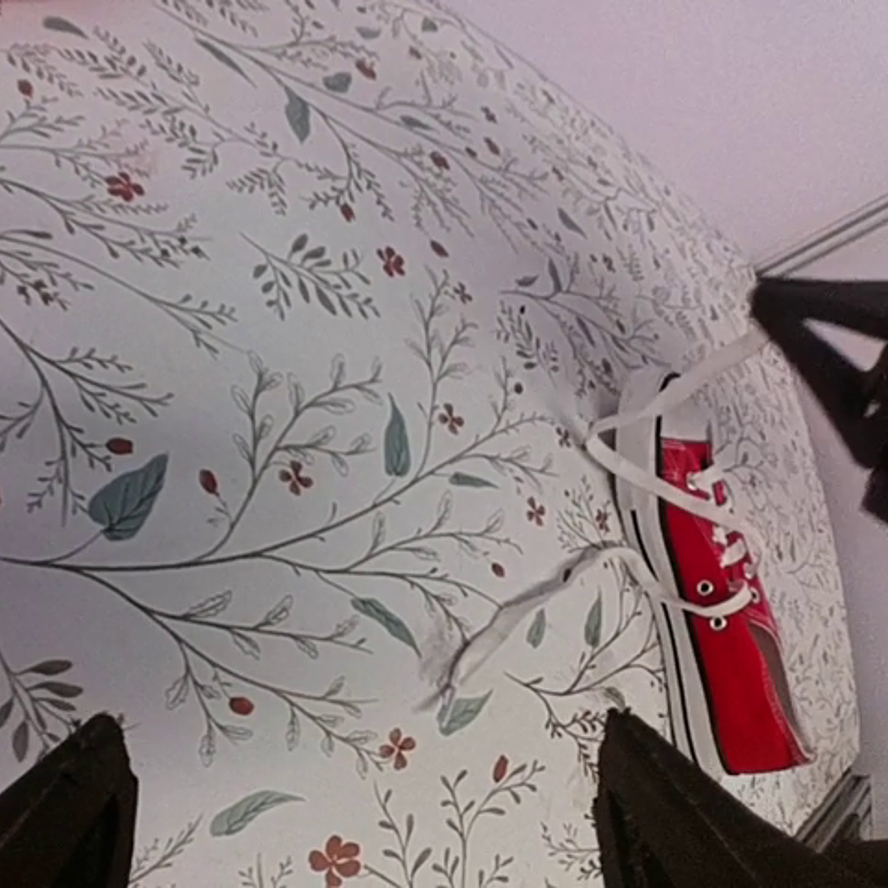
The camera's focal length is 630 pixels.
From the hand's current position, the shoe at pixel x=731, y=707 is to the right.
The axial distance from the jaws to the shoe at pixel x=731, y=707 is 12.7 centimeters.
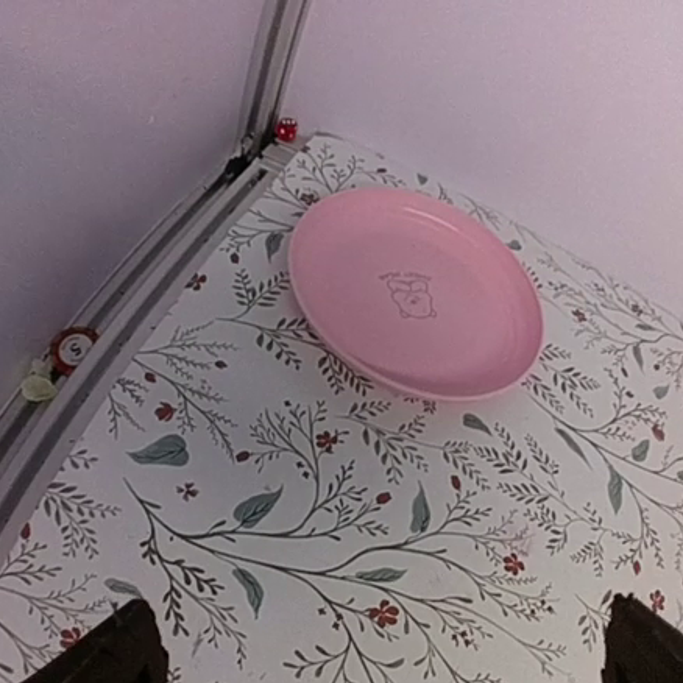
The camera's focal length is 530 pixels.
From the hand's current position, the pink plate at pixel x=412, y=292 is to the right.
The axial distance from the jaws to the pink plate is 31.9 centimeters.
